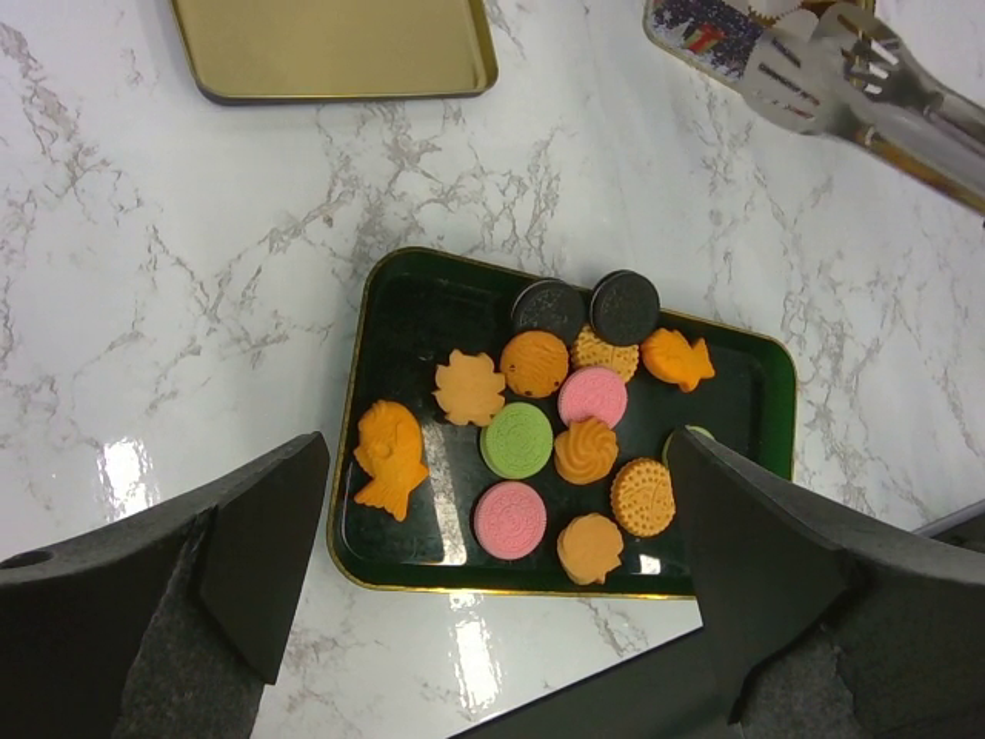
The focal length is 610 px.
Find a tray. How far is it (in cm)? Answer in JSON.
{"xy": [254, 50], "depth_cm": 32.5}
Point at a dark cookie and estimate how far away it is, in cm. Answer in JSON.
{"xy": [624, 308], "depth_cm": 36.6}
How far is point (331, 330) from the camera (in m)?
0.330
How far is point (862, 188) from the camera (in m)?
0.521
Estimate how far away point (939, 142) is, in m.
0.274
